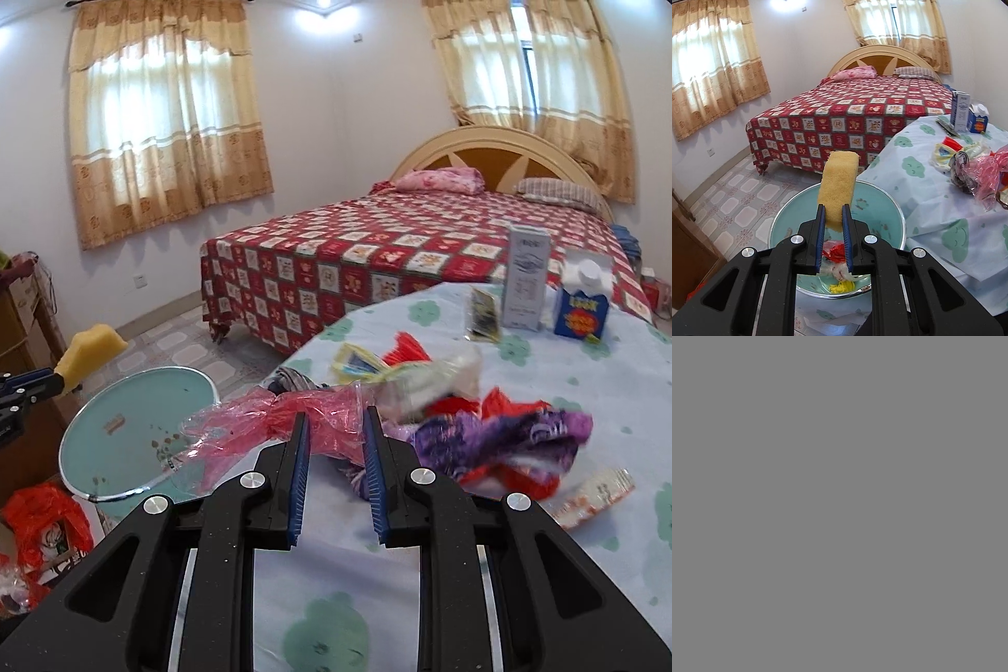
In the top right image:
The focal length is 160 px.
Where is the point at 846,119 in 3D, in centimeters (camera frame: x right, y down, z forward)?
(3.6, -24.6, 79.0)

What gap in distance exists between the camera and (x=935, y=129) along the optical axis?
423mm

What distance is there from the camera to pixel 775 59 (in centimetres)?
205.4

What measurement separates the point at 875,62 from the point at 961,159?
260.5 centimetres

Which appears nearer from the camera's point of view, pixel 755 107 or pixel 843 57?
pixel 755 107

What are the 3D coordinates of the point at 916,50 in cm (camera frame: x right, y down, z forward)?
(121.7, -183.9, 176.9)

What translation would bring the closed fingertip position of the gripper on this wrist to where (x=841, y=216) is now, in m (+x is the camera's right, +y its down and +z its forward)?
(0.007, 0.002, -0.007)

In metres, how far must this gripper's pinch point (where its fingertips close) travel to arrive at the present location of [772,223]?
0.171

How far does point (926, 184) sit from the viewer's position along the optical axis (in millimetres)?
253

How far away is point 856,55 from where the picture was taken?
7.119 feet

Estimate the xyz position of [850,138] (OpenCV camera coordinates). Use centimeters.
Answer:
(5.6, -15.8, 85.1)

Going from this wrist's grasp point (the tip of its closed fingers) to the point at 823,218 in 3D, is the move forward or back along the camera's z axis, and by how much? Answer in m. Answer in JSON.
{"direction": "back", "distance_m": 0.028}

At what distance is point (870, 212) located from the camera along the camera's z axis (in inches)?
12.81

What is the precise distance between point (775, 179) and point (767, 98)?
1.504 metres

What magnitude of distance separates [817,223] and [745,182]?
5.489ft

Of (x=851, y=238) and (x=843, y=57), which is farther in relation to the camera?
(x=843, y=57)

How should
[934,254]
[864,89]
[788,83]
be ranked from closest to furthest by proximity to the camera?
[934,254]
[864,89]
[788,83]

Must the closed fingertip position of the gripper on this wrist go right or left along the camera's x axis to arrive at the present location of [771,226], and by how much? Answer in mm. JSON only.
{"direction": "left", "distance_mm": 110}

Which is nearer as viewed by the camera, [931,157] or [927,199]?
[927,199]

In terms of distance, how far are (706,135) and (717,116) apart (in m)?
0.265

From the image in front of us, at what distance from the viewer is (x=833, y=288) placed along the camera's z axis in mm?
305

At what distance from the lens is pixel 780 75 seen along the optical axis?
2.247m

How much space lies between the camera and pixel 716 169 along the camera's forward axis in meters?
1.580

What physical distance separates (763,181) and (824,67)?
7.620ft

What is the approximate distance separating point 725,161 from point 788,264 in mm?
2207

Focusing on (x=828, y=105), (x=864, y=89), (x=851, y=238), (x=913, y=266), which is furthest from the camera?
(x=864, y=89)

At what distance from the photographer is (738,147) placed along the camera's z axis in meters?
1.859
